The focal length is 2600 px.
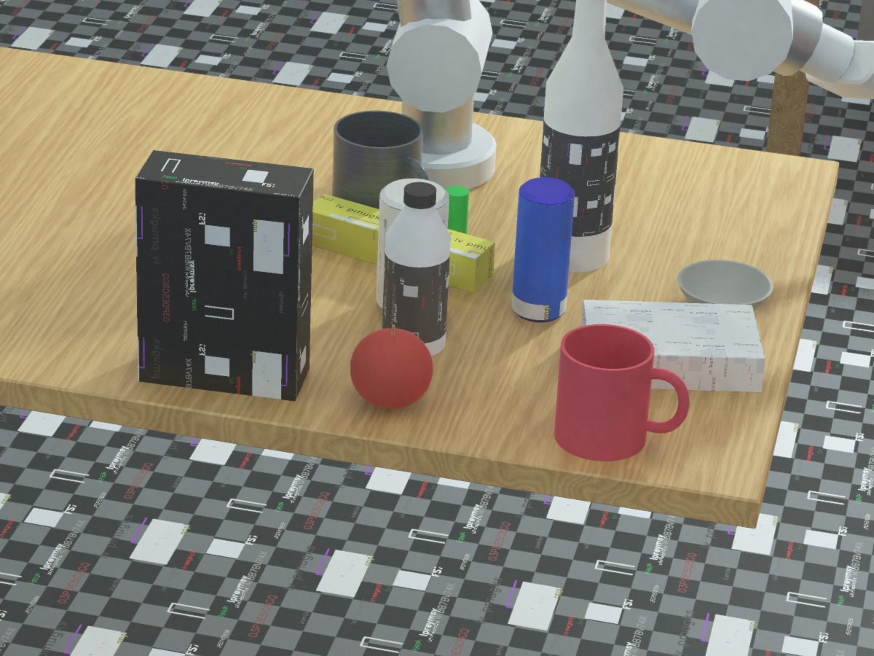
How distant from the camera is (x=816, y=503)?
3.494m

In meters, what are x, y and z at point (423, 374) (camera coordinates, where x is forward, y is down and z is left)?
(2.333, 0.041, 0.012)

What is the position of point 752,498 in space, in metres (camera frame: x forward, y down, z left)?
(2.256, 0.148, -0.274)

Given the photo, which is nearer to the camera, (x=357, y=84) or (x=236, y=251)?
(x=236, y=251)

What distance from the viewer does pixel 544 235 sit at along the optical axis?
96.99 inches

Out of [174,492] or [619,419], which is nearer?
[619,419]

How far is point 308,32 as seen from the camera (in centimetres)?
482.2

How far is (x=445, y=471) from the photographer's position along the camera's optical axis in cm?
231.4

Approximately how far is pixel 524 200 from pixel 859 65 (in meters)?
0.395

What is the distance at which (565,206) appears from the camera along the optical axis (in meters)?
2.456

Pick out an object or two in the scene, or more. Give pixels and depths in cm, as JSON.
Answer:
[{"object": "mug", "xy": [609, 393], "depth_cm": 226.5}, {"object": "bottle", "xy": [417, 269], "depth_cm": 239.8}]

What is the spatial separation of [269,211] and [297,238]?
1.35 inches

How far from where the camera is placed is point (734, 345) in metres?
2.416

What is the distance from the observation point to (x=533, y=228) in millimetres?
2463

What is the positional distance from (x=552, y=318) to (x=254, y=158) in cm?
45.9

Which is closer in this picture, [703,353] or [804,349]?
[703,353]

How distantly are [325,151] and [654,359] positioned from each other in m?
0.580

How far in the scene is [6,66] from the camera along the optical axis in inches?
117.59
